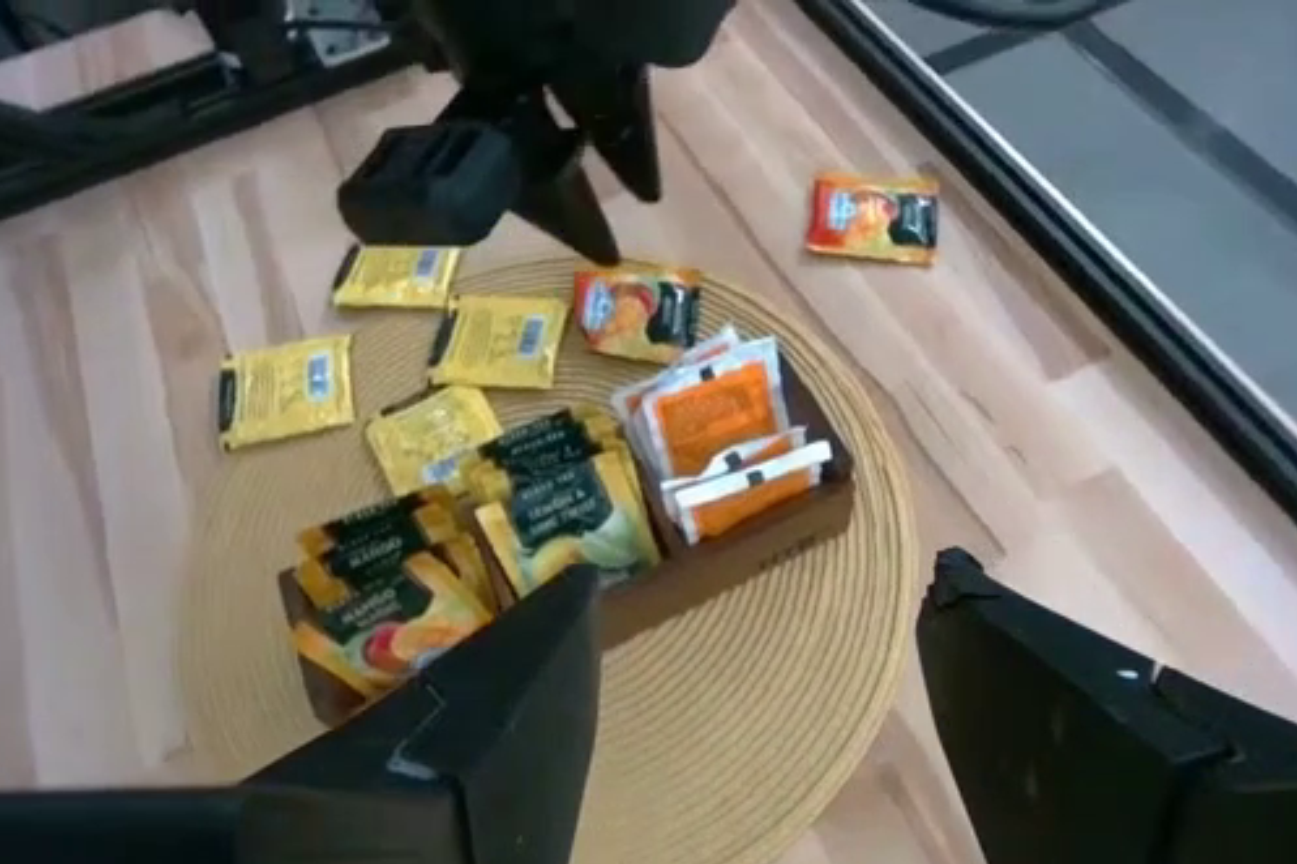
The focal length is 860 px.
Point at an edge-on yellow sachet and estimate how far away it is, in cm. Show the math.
Location: (285, 382)
Edge pixels: (218, 404), (351, 378)
Apparent size = √((351 - 218)² + (404 - 378)²) = 136 px
Real size ≈ 7.8 cm
Depth = focal length · real size / apparent size = 860 · 7.8 / 136 = 49.3 cm
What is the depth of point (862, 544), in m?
0.412
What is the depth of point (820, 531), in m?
0.398
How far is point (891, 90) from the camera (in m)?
0.565
